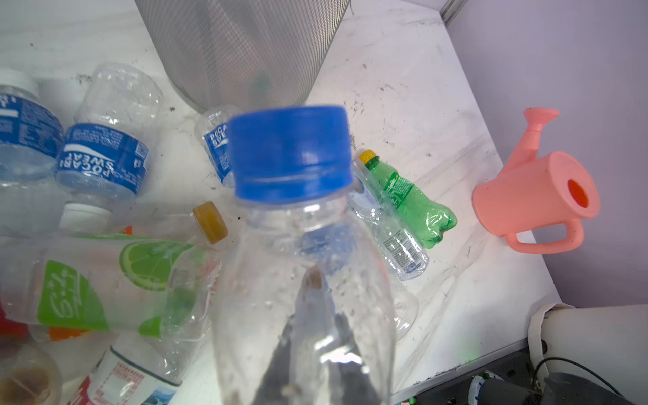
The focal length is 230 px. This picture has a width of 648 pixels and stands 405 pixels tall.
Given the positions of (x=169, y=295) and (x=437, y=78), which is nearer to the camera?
(x=169, y=295)

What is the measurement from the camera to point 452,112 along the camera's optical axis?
0.482 m

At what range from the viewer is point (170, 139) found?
0.285 meters

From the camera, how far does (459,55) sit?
24.78 inches

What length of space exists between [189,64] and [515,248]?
0.524 metres

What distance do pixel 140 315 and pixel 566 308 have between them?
1.884 ft

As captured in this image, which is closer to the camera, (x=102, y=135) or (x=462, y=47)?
(x=102, y=135)

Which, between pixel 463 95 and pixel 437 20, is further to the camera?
pixel 437 20

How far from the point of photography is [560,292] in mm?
437

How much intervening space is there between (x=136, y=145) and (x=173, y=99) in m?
0.108

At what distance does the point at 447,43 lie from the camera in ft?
1.853

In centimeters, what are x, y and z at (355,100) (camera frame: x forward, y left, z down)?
(40.6, -6.6, -16.5)

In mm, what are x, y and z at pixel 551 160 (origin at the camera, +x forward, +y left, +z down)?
(317, -325, -50)

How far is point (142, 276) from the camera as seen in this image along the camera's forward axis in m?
0.144

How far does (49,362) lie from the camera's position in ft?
0.605

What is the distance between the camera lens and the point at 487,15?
55.3 cm

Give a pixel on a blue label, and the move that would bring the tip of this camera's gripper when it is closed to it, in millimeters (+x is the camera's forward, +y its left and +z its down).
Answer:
[105, 161], offset (109, 189, -82)

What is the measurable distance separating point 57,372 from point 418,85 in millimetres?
624
